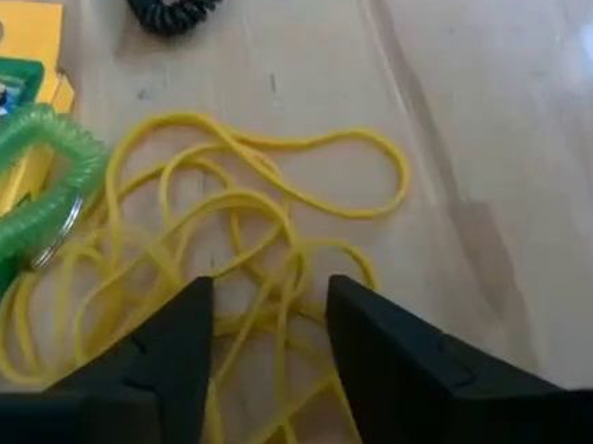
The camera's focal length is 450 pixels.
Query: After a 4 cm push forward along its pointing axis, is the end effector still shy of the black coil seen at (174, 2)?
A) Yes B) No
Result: A
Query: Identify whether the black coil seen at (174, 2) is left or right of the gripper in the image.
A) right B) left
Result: B
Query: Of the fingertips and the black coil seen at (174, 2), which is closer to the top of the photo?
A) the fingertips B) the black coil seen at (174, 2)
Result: B
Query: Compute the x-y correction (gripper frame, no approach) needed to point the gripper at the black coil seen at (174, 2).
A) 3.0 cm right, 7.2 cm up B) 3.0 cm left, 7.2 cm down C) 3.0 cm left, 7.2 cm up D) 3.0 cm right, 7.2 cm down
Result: C
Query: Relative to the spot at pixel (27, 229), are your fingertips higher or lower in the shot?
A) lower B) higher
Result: A
